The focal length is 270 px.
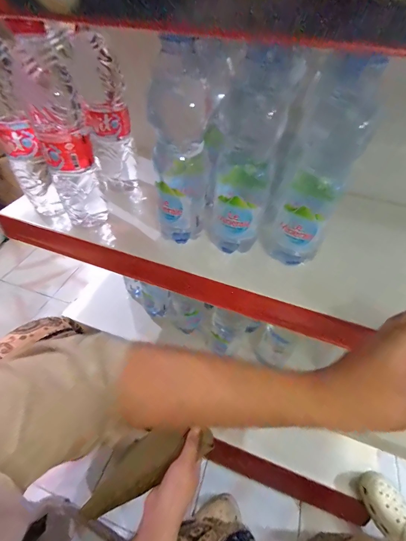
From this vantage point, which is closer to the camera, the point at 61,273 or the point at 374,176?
the point at 374,176

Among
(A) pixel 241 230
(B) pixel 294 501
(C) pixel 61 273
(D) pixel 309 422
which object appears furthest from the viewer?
(C) pixel 61 273

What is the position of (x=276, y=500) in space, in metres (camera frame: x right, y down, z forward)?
(0.220, 0.688, 0.807)

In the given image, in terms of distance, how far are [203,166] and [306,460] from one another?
2.860 feet

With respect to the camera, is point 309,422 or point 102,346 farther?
point 102,346

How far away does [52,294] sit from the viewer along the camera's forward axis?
4.087 ft

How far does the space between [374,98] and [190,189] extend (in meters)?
0.312

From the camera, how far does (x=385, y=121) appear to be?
405 millimetres

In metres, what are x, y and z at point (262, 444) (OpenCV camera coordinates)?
(0.179, 0.520, 0.807)

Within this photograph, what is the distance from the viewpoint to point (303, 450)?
786mm

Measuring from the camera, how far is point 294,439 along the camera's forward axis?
0.795 m

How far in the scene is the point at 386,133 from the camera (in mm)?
413

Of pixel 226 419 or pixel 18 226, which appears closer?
pixel 226 419

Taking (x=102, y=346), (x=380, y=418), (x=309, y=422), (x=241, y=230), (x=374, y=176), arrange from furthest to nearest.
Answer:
(x=374, y=176)
(x=241, y=230)
(x=102, y=346)
(x=309, y=422)
(x=380, y=418)

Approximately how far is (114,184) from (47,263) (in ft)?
3.479

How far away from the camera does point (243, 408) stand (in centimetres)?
24.3

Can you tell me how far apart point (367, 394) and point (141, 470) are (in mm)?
365

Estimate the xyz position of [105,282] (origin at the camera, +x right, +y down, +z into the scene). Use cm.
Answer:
(-24.4, 3.1, 67.2)

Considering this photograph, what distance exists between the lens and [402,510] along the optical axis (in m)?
0.675

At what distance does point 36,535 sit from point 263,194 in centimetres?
61.8

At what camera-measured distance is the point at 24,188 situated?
1.327 feet

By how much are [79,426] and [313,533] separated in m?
0.903

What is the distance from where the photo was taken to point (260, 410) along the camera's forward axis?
0.794 ft
